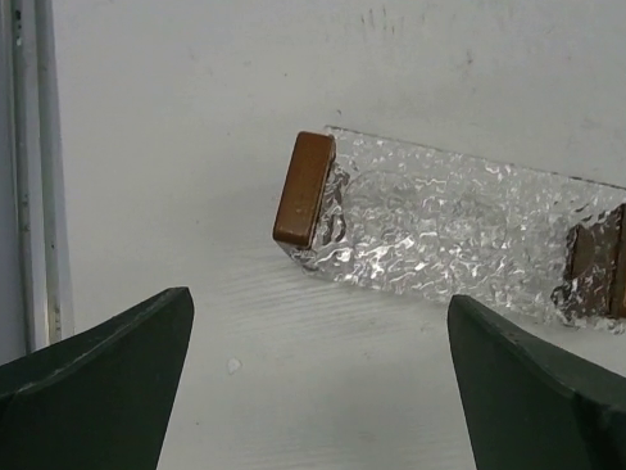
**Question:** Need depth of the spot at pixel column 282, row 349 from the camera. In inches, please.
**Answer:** 12.5 inches.

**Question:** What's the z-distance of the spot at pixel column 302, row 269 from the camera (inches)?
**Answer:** 12.7 inches.

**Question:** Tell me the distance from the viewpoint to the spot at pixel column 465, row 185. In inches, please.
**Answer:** 10.3 inches.

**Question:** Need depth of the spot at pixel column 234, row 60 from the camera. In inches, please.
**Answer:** 14.0 inches.

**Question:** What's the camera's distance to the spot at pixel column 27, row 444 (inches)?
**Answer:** 2.9 inches.

